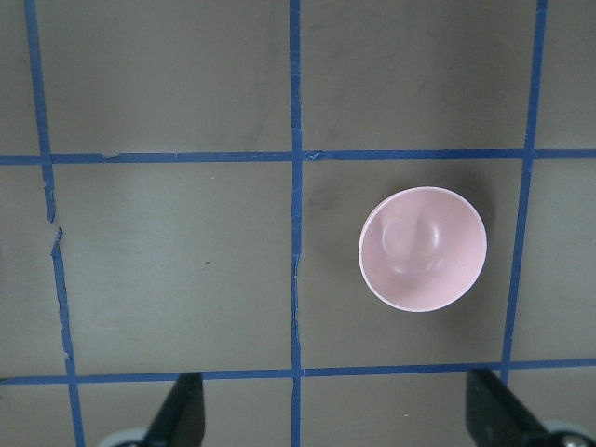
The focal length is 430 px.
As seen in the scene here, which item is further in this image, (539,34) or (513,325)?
(513,325)

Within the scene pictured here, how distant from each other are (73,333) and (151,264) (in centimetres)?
11.6

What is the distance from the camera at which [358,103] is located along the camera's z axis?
41.8 cm

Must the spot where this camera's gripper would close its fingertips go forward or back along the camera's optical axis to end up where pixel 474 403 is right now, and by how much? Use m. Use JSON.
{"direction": "back", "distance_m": 0.021}

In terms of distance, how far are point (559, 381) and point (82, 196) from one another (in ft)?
1.827

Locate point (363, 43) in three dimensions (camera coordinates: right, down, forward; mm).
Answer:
(61, -171, 407)

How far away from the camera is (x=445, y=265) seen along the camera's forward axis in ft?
1.432

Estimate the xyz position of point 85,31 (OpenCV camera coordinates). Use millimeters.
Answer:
(-196, -177, 394)

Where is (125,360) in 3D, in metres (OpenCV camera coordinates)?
(-0.187, 0.146, 0.464)

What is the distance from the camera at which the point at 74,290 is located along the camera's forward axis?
445 millimetres

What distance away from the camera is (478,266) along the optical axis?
15.93 inches

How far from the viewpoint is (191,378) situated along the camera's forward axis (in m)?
0.140

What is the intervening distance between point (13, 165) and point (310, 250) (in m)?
0.301

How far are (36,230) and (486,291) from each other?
47.1 cm

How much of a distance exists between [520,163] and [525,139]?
0.96 inches

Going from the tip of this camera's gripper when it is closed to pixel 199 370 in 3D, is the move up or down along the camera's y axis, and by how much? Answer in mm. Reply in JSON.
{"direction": "down", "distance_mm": 100}

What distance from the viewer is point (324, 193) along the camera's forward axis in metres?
0.436

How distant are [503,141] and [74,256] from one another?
17.64 inches

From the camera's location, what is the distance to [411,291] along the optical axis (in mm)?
432

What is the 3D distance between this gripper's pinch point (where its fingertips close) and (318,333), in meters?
0.314

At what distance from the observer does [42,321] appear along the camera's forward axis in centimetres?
45.1

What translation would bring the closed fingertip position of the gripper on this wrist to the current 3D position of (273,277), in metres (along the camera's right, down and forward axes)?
(-0.039, -0.003, 0.292)

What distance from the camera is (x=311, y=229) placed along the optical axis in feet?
1.455

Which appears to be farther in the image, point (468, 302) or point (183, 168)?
point (468, 302)
